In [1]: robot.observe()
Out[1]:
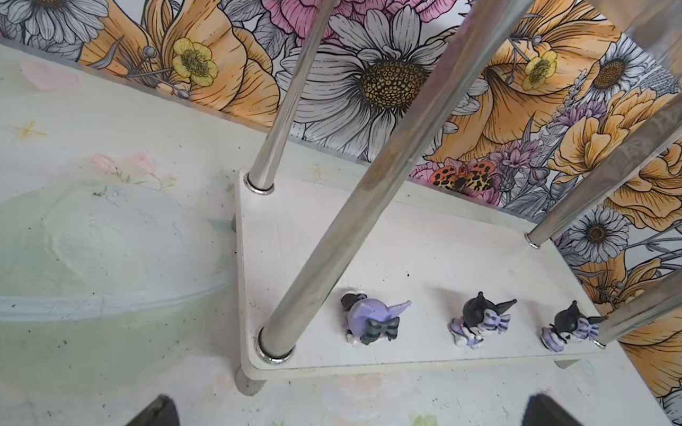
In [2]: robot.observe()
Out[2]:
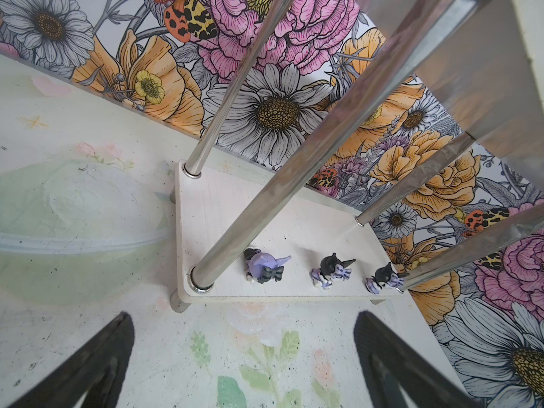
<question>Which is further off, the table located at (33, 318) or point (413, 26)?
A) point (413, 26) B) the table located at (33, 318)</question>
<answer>B</answer>
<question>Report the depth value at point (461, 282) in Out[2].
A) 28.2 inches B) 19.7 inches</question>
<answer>A</answer>
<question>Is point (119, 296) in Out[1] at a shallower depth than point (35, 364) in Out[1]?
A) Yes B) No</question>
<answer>B</answer>
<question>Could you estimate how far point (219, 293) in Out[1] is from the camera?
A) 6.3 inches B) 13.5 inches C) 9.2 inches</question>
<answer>B</answer>
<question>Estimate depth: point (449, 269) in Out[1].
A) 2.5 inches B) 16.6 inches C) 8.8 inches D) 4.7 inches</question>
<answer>B</answer>
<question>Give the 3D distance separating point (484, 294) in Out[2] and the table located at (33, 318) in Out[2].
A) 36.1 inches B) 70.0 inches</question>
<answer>A</answer>
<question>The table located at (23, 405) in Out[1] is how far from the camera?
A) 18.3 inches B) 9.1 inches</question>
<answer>B</answer>
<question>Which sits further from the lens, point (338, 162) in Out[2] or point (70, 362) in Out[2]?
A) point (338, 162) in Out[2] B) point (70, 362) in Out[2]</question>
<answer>A</answer>
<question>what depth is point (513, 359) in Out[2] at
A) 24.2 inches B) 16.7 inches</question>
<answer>A</answer>
